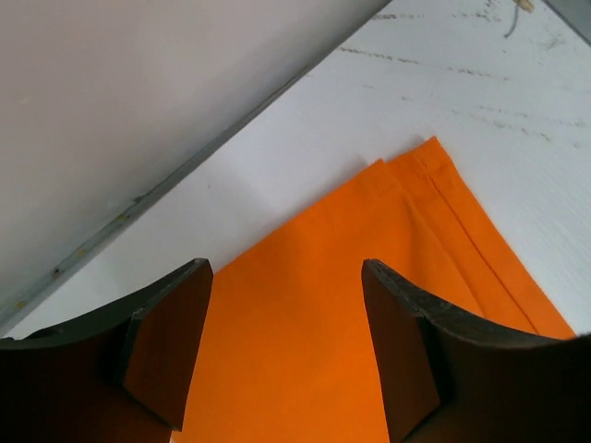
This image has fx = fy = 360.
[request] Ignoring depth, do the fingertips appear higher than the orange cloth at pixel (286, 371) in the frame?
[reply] yes
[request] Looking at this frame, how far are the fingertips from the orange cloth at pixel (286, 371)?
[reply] 122 millimetres
